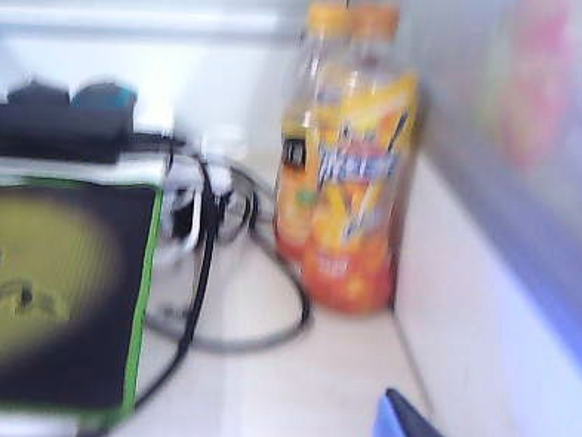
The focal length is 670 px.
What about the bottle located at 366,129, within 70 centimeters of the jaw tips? Yes
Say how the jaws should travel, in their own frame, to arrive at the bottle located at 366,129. Right 11.3 centimeters, down 14.6 centimeters and forward 31.0 centimeters
